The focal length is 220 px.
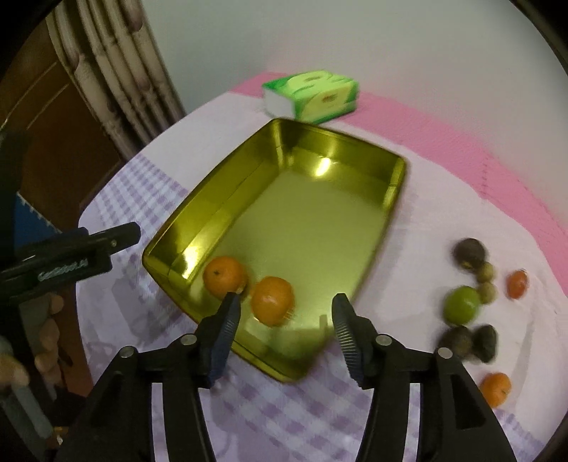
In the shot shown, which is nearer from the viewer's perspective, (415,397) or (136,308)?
(415,397)

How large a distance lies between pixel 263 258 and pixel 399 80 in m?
0.413

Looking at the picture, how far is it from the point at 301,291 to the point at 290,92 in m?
0.264

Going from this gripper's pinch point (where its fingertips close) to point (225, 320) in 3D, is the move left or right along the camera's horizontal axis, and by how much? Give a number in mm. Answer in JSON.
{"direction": "left", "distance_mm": 28}

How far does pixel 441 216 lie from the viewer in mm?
212

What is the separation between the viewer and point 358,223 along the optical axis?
21.7 cm

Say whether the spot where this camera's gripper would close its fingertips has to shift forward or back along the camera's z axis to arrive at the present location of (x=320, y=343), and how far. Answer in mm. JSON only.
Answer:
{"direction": "forward", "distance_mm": 40}

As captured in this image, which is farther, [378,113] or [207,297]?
[378,113]

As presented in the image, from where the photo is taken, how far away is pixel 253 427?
5.42 inches

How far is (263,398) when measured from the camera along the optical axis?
15.1cm

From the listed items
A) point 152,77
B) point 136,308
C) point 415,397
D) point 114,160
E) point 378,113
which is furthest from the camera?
point 114,160

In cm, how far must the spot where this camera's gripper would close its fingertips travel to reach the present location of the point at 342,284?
7.9

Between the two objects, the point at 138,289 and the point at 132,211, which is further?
the point at 132,211

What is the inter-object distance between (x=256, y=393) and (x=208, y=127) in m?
0.408

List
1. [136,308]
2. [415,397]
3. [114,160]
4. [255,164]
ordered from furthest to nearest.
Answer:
[114,160] > [255,164] > [136,308] > [415,397]

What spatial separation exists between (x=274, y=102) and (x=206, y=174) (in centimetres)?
16.0

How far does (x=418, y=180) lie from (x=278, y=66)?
1.536 ft

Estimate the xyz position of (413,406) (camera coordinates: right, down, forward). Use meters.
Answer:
(0.115, 0.147, 0.127)

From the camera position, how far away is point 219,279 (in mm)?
176

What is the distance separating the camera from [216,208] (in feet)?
0.790

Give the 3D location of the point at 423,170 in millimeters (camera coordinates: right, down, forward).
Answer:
(192, -98, 247)

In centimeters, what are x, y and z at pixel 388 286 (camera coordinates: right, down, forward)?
(9.7, 4.2, 18.6)

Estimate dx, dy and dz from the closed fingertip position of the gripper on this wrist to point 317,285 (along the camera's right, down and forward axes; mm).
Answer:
(28, 3, 64)

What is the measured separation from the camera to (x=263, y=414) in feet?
0.470

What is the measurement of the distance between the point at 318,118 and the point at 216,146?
0.552 feet

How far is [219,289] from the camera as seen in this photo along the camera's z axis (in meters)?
0.176

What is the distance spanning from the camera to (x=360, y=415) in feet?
0.438
